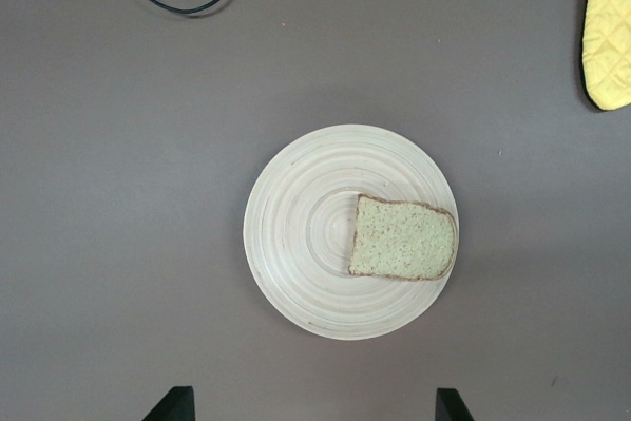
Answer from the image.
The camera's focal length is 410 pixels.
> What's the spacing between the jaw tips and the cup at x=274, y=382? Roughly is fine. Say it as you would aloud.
not in view
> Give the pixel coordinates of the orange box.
no orange box visible
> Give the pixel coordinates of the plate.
x=301, y=226
